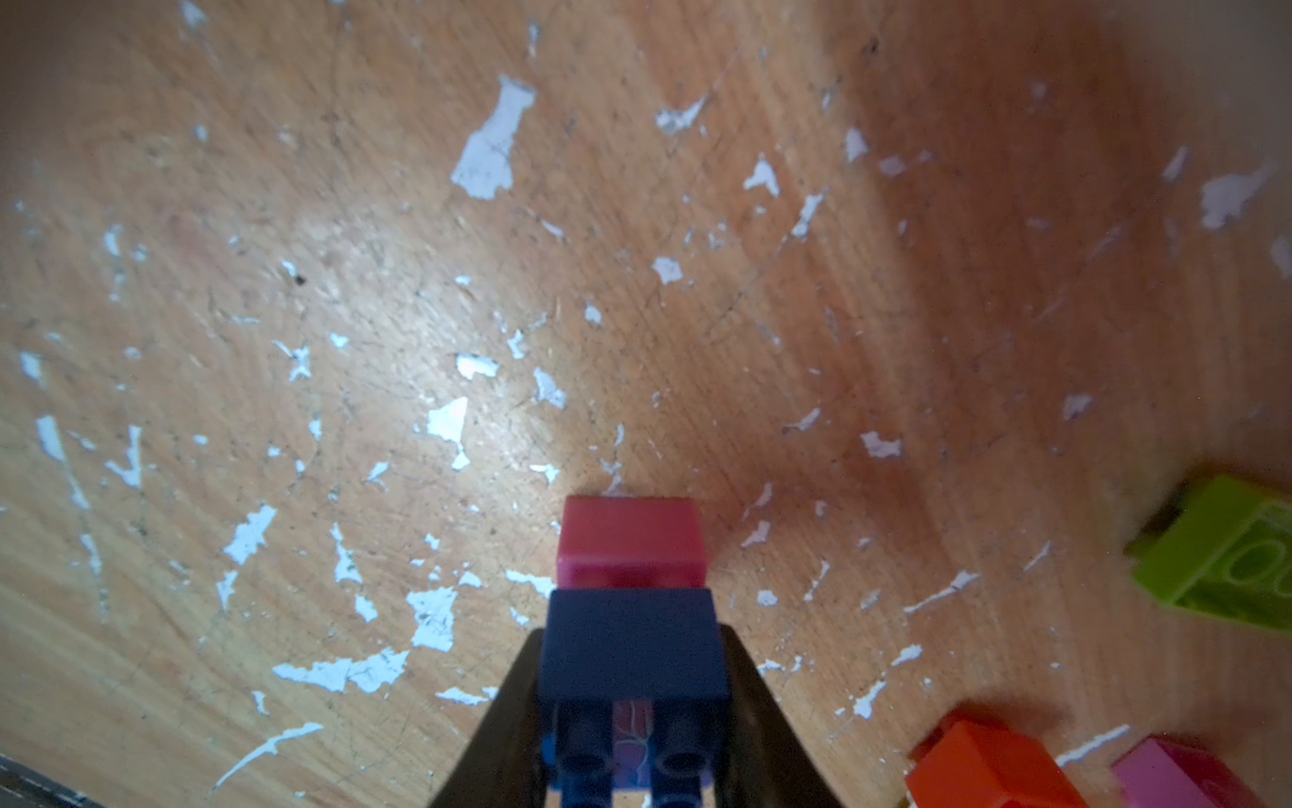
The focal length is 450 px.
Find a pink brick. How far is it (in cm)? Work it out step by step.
Pixel: (630, 542)
Opposite edges: (559, 542), (704, 542)
Size in pixels = 704 − 559 = 145 px
Actual size ≈ 3.1 cm
Depth = focal length × actual size ÷ size in pixels = 450 × 3.1 ÷ 145 = 9.6 cm
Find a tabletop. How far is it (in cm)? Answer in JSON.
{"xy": [348, 279], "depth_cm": 8.8}
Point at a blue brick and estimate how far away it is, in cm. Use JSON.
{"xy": [632, 661], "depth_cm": 7.7}
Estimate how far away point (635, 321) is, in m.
0.093
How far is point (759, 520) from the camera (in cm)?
11.4
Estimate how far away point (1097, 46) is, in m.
0.077
